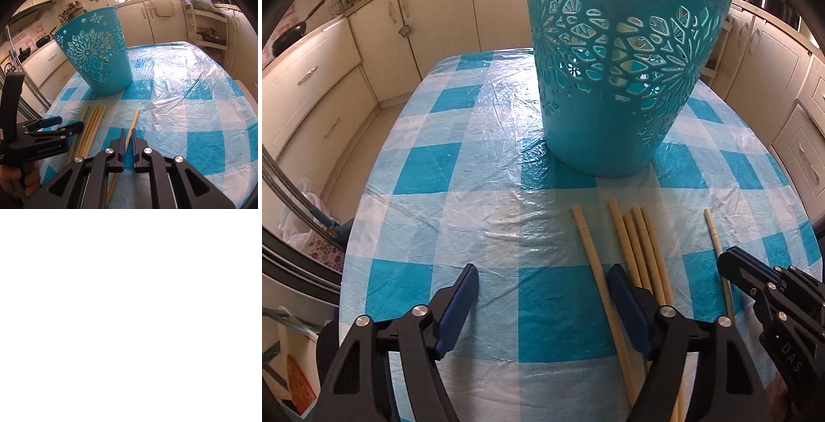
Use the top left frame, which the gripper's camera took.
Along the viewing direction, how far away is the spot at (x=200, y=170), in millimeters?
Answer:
About 70 millimeters from the camera.
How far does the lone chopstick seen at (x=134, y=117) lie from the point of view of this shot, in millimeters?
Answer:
Close to 146 millimeters.
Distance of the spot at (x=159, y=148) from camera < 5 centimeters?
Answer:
No
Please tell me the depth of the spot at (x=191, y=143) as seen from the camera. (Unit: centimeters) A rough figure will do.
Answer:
It's about 10 centimeters away.
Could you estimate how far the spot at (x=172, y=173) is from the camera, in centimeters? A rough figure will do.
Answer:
It's roughly 6 centimeters from the lens.
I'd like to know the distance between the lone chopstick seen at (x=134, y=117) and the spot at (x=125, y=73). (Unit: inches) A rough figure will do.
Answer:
Best guess: 3 inches.
